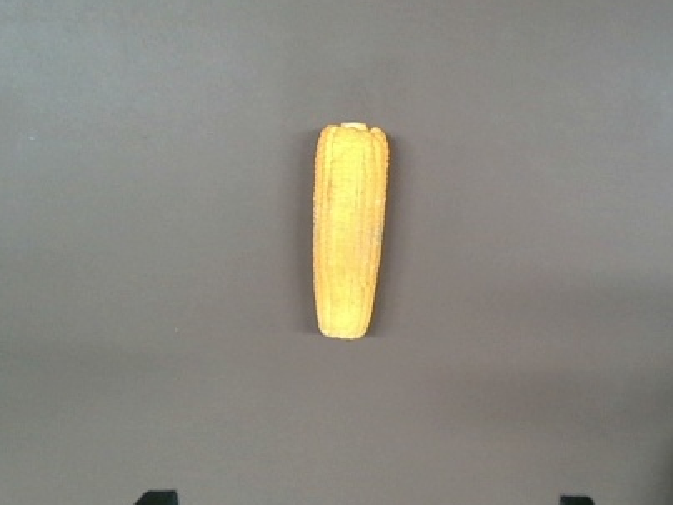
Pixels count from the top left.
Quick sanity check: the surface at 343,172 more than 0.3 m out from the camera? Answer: Yep.
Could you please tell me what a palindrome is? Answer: A palindrome is a word or phrase that reads the same forwards and backwards, such as "level".
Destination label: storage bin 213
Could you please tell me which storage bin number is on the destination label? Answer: Bin 213
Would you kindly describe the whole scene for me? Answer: A single yellow corn cob lies on a plain grey surface, with its wider end towards the top of the picture. Two small dark tips, probably parts of the gripper, show at the bottom edge. Nothing else is on the surface.
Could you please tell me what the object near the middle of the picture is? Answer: A corn cob
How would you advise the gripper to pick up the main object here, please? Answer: Close the jaws gently across its narrower width, near the middle of its length, so that it stays balanced.
